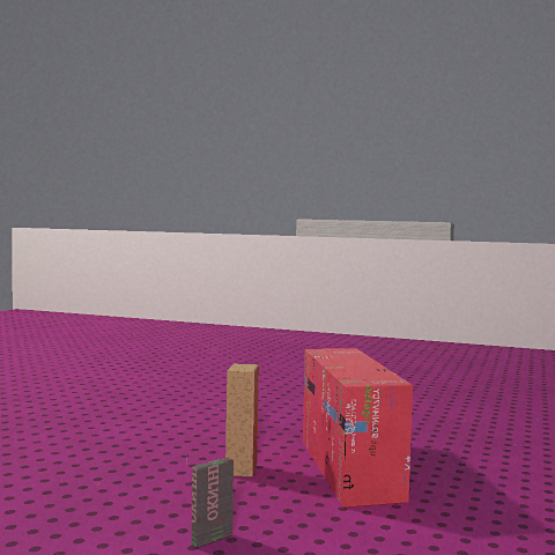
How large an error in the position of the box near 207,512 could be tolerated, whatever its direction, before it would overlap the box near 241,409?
9.6 cm
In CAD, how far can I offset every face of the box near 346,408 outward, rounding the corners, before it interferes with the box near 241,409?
5.0 cm
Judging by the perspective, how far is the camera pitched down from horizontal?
4°
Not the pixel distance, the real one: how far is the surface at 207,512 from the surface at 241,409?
11.8 cm
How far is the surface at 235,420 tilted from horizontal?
90°
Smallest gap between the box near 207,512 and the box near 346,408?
8.6 cm
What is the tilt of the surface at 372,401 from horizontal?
90°
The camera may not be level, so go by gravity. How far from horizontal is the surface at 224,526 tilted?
90°
